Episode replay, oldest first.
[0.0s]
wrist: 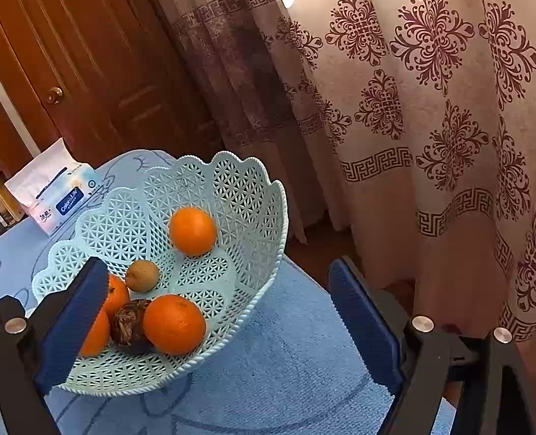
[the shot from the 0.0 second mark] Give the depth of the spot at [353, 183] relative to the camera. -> 67.6 cm
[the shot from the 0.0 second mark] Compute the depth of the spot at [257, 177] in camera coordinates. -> 22.9 cm
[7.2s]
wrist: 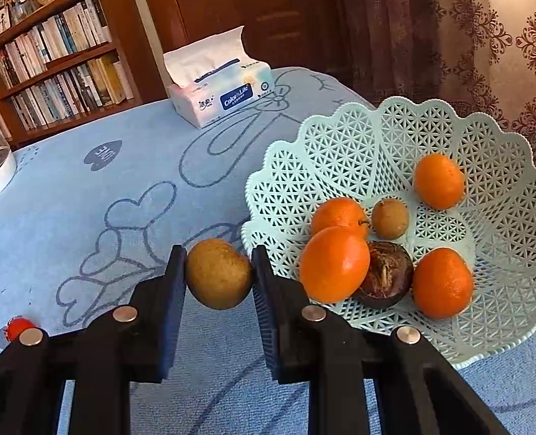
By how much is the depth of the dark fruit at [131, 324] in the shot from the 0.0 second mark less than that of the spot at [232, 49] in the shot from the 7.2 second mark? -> 21.4 cm
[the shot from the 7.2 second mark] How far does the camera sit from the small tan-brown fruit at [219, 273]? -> 10.9 cm
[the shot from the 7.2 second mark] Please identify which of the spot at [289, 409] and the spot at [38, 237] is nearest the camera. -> The spot at [289, 409]
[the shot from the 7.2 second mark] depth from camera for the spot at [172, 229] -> 26.0 cm
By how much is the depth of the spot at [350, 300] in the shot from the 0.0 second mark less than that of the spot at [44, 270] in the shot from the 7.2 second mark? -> 14.3 cm
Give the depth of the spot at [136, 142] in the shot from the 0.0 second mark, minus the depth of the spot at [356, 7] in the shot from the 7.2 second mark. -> 46.0 cm
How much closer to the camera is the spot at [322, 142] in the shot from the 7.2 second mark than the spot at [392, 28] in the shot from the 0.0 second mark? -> 5.1 cm
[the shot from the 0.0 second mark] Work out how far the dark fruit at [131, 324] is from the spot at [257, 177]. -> 13.8 cm
